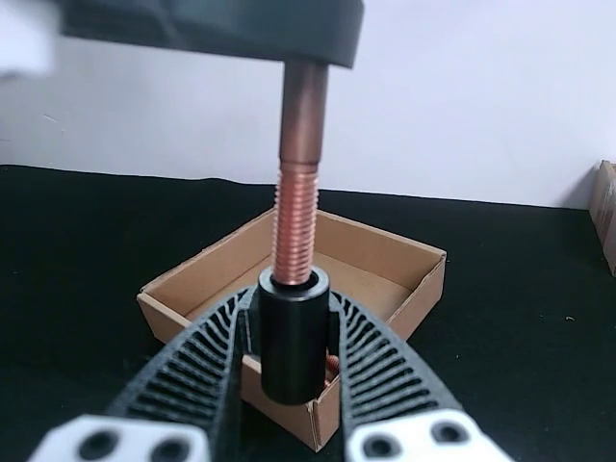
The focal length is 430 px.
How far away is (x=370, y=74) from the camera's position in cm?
47.7

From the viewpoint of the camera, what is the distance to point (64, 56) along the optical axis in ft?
1.784

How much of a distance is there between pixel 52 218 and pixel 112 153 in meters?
0.142

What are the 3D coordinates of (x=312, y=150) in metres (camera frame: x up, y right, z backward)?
(0.019, -0.002, -0.101)

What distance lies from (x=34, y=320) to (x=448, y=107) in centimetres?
44.1

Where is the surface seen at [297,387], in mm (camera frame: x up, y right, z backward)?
(-44, -6, -124)

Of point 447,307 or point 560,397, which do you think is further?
point 447,307

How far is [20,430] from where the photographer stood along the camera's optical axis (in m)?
0.261

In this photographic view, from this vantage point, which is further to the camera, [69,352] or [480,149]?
[480,149]

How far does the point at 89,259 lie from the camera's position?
422 mm

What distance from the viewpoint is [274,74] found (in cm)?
49.5

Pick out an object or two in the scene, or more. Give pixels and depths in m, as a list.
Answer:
- black cylindrical sleeve [291, 347]: 0.117 m

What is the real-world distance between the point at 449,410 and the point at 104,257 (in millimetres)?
415

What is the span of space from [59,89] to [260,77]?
0.283 m

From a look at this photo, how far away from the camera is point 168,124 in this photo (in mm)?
560

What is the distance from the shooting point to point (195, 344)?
0.329 ft

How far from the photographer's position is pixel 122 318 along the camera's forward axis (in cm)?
34.4

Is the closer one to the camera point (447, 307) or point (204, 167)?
point (447, 307)
